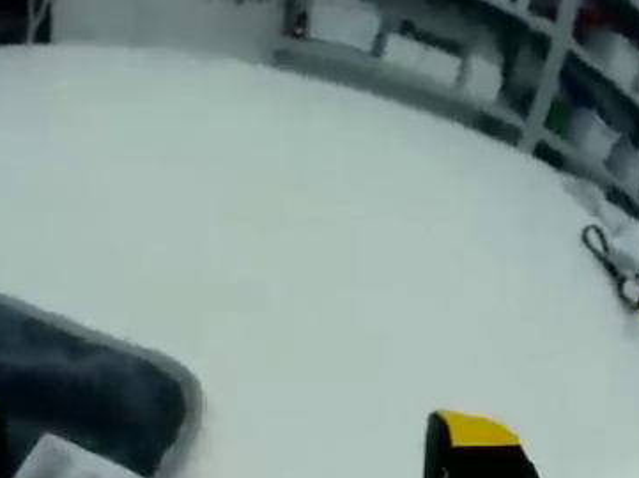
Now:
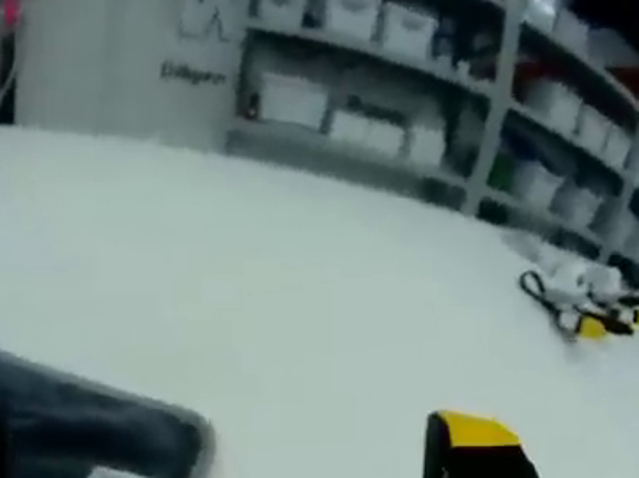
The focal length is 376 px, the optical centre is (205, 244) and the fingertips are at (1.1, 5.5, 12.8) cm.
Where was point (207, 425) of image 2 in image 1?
[194, 382]
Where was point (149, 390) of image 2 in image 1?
[130, 329]
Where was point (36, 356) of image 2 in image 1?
[7, 288]
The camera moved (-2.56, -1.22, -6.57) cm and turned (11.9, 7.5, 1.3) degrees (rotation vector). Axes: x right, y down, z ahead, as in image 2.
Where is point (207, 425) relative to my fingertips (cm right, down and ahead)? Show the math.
Match in image 1: (194, 382)
Lens distortion: too large to triangulate
Depth ≈ 22.0 cm
Right of the camera ≈ 0.2 cm
Down from the camera ≈ 11.5 cm
Offset = (right, down, depth) - fingertips = (0.2, 11.5, 22.0) - (1.1, 5.5, 12.8) = (-0.9, 6.0, 9.2) cm
Between the fingers? no
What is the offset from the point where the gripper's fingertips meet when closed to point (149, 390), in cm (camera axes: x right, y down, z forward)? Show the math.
Match in image 1: (130, 329)
Lens distortion: small
With the camera's turn undone = (130, 329) rotated by (-11.9, -7.5, -1.3) degrees = (72, 424)
Shift in x = 72 - 149 = -77 px
Pixels from centre = 72 - 205 = -133 px
Depth = (focal length × move right - pixels from centre × move ahead) / shift = (376 × (-2.56) - (-133) × (-6.57)) / (-77) = (-962.56 - 873.81) / (-77) = -1836.37 / (-77) = 23.8 cm
Right of the camera ≈ -3.8 cm
Down from the camera ≈ 9.8 cm
Offset = (right, down, depth) - fingertips = (-3.8, 9.8, 23.8) - (1.1, 5.5, 12.8) = (-4.9, 4.3, 11.0) cm
Between the fingers? no
